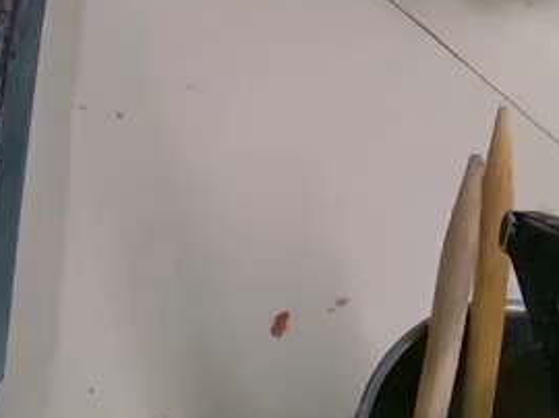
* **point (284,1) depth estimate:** 29.1 centimetres
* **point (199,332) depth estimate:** 21.8 centimetres
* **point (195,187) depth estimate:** 24.2 centimetres
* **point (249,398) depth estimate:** 21.3 centimetres
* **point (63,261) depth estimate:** 22.0 centimetres
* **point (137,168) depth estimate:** 24.1 centimetres
